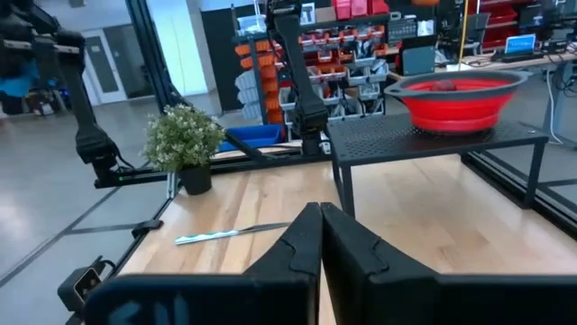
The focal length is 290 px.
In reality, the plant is 0.156 m wide.
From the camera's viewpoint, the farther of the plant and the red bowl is the plant.
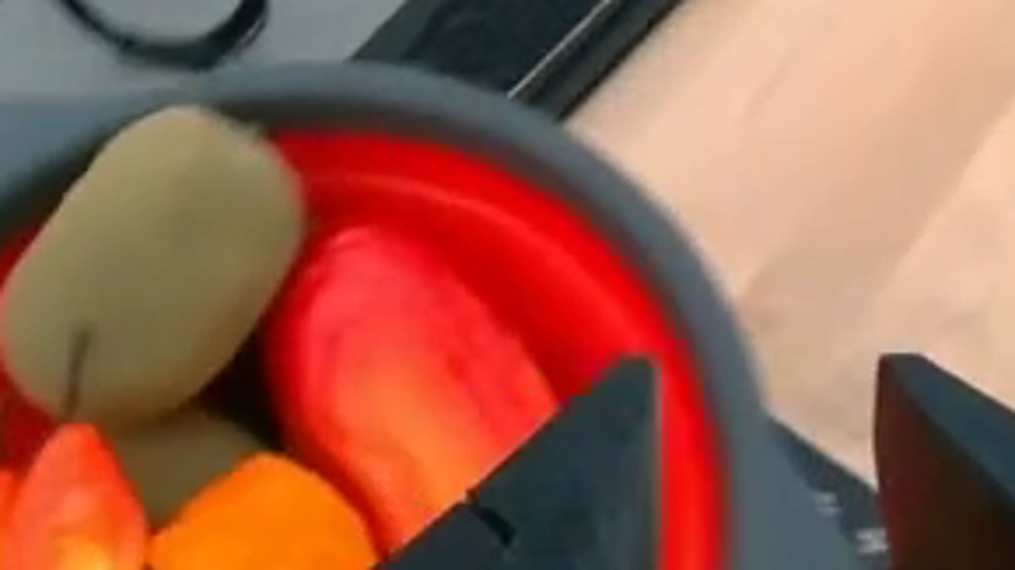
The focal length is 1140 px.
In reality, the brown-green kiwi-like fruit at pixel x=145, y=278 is 0.046 m wide.
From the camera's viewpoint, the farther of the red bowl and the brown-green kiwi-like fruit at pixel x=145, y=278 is the red bowl.
